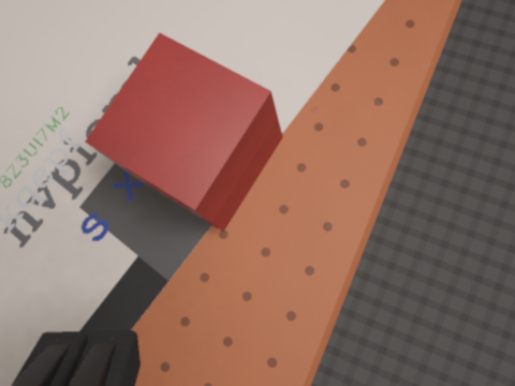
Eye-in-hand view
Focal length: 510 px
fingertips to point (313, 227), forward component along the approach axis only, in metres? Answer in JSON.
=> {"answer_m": 0.054}
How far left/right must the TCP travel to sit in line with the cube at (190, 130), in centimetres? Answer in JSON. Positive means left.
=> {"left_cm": -2.1}
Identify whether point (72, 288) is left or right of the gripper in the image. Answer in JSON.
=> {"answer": "left"}
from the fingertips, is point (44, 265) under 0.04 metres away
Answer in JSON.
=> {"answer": false}
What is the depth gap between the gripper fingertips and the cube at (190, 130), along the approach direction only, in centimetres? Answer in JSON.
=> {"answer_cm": 3.8}
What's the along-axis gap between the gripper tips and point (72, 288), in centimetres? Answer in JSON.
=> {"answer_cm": 5.5}
